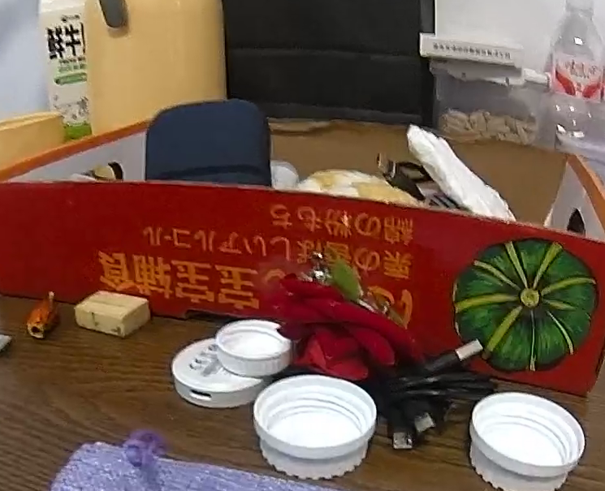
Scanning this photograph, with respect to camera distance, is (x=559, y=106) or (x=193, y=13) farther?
(x=559, y=106)

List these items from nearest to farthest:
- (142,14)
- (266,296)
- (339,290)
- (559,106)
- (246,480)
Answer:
(246,480), (339,290), (266,296), (142,14), (559,106)

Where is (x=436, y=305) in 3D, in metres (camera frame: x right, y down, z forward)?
(0.054, 0.023, 0.241)

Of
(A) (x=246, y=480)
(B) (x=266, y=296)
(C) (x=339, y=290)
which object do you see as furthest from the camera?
(B) (x=266, y=296)

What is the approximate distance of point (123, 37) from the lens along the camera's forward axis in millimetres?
523

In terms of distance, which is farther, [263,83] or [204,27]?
[263,83]

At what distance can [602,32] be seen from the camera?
24.00 inches

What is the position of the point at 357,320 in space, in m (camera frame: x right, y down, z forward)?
(0.019, 0.025, 0.207)

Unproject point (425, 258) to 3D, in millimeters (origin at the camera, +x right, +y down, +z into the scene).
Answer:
(48, 4, 236)

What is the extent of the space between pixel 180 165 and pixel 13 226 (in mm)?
96

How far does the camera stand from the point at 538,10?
2.079 ft

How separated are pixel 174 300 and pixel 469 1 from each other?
21.94 inches

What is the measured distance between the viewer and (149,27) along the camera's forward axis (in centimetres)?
52.2

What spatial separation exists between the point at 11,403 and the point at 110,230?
3.75 inches

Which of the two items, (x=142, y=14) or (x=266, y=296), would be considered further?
(x=142, y=14)

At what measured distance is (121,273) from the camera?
28.7 centimetres

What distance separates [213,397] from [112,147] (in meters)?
0.269

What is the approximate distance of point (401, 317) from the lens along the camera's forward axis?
0.248 metres

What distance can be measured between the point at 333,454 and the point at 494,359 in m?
0.096

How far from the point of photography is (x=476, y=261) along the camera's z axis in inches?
9.02

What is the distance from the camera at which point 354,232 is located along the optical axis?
0.241 m

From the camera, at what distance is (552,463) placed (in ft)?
0.559

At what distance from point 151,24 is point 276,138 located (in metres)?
0.172
